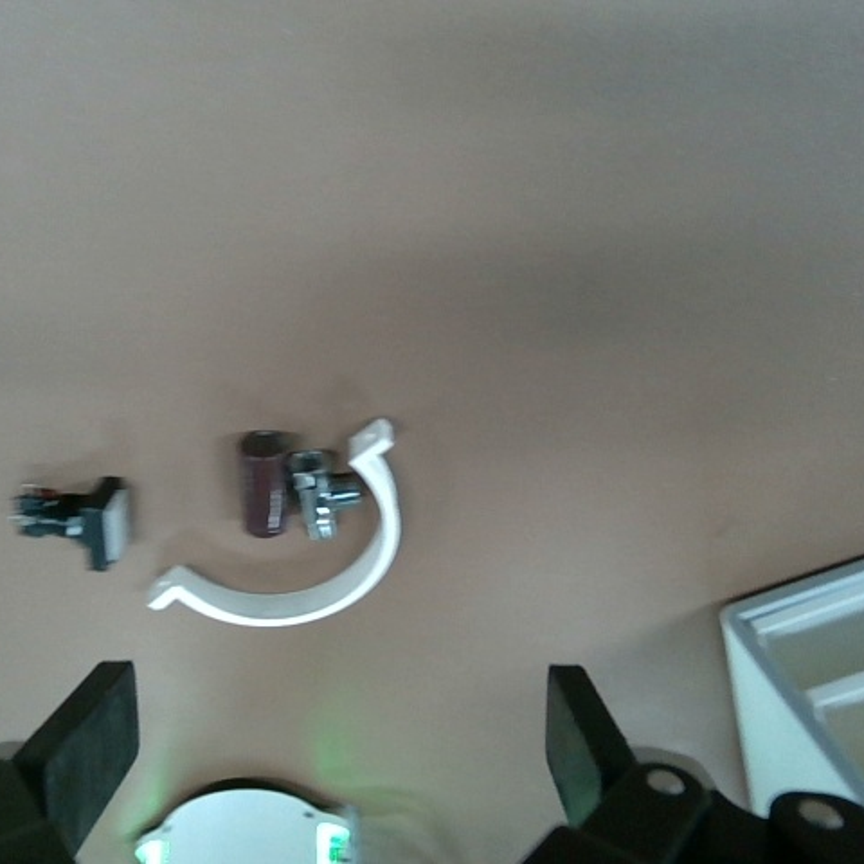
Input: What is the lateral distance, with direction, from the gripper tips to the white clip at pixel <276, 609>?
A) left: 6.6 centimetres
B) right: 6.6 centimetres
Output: A
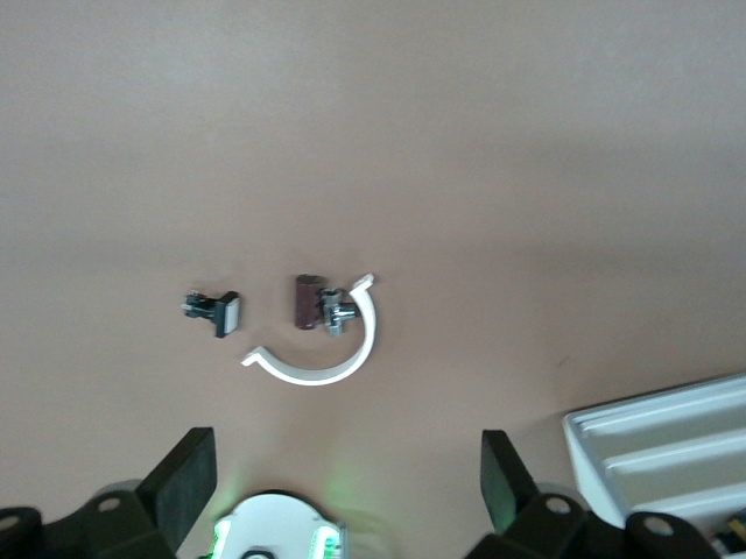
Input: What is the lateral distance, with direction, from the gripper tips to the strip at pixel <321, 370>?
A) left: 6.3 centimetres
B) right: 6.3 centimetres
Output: A
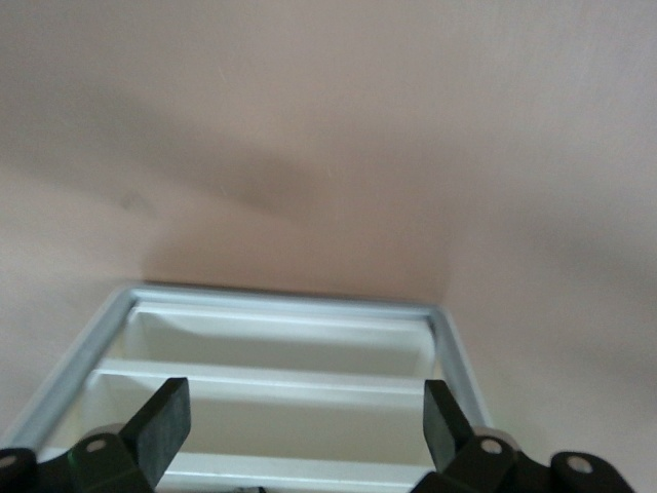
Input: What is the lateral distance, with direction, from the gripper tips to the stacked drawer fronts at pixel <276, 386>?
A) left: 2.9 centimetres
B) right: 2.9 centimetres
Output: A
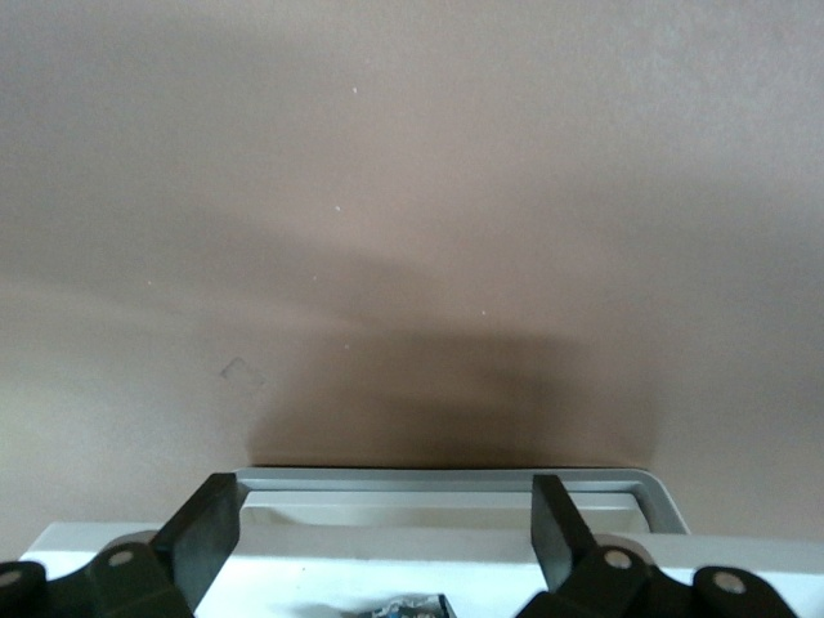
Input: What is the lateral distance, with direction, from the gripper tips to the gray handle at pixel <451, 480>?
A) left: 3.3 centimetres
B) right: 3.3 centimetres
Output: B
